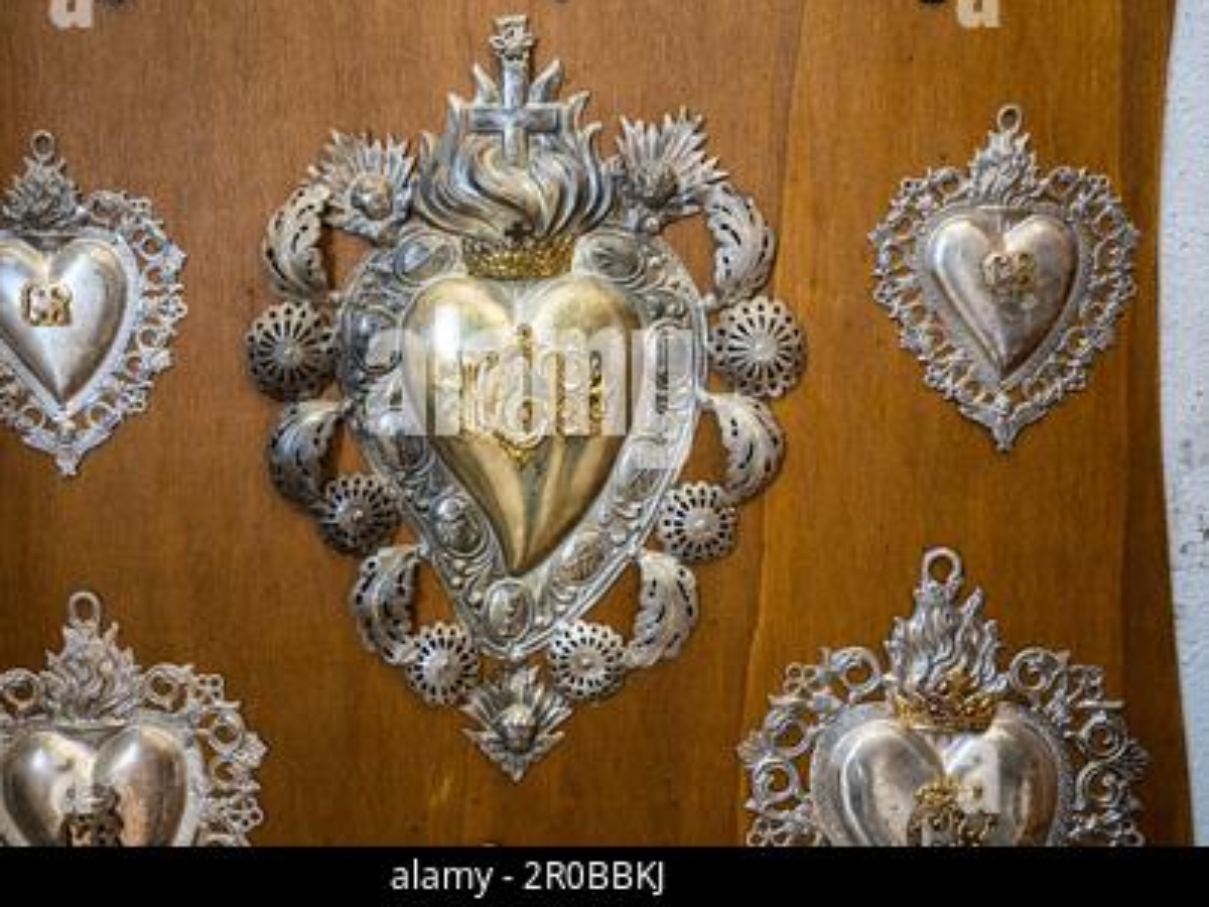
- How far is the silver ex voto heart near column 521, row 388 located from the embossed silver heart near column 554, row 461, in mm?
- Around 29 mm
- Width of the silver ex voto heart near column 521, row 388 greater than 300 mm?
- No
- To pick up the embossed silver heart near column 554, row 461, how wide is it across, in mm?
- Around 76 mm
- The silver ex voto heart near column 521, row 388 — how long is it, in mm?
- Around 270 mm
